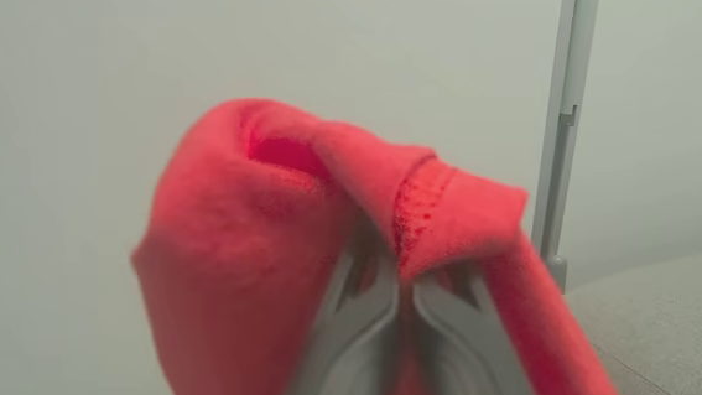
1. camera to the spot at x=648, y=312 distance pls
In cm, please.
62.2
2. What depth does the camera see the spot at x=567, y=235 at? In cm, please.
103.2
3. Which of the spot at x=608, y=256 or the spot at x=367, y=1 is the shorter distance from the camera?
spot at x=367, y=1
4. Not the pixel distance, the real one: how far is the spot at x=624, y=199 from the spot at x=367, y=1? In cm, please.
63.0
